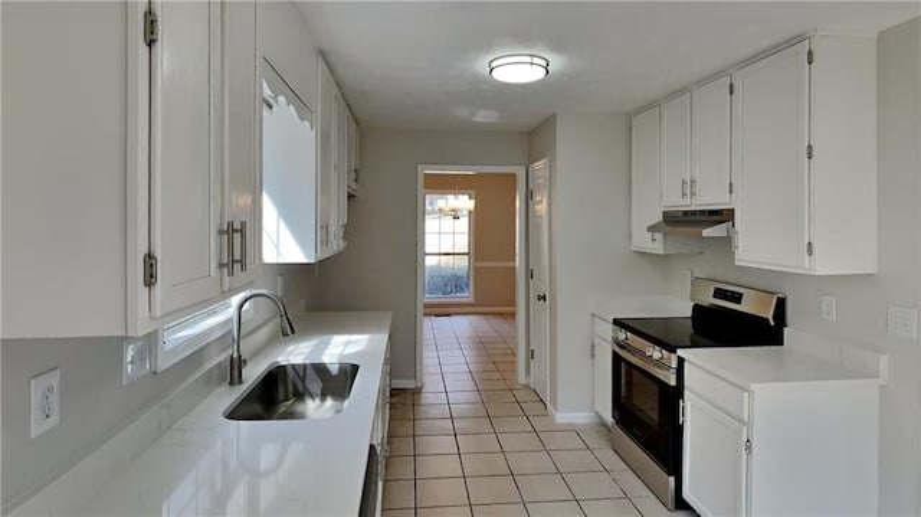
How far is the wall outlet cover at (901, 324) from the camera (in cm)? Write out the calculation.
Edge pixels: (903, 307), (903, 337)
True size ≈ 12.7 cm
Apparent size = 337 − 307 = 30 px
Focal length ≈ 570 px
Depth = focal length × true size ÷ apparent size = 570 × 12.7 ÷ 30 = 241.3 cm
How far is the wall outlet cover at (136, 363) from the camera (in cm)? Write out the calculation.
Edge pixels: (131, 338), (133, 381)
True size ≈ 11.2 cm
Apparent size = √((133 − 131)² + (381 − 338)²) = 43 px
Depth = focal length × true size ÷ apparent size = 570 × 11.2 ÷ 43 = 148.5 cm
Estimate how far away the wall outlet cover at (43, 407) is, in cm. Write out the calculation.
Edge pixels: (44, 371), (44, 432)
True size ≈ 12.1 cm
Apparent size = 432 − 371 = 61 px
Depth = focal length × true size ÷ apparent size = 570 × 12.1 ÷ 61 = 113.1 cm
